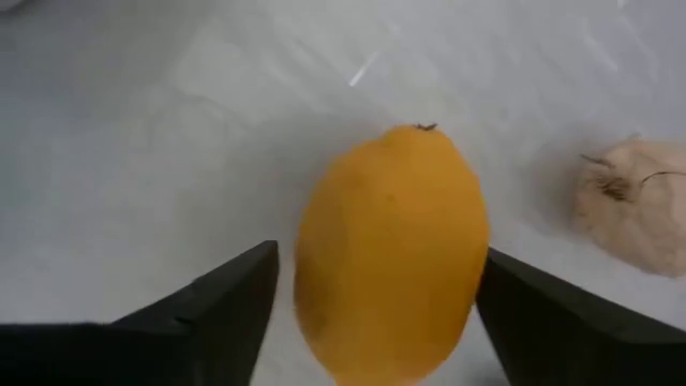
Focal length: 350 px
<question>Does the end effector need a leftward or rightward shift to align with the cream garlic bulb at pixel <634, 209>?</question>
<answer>For the cream garlic bulb at pixel <634, 209>, it's right.</answer>
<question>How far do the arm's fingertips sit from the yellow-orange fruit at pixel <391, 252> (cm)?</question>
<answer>2.6 centimeters.</answer>
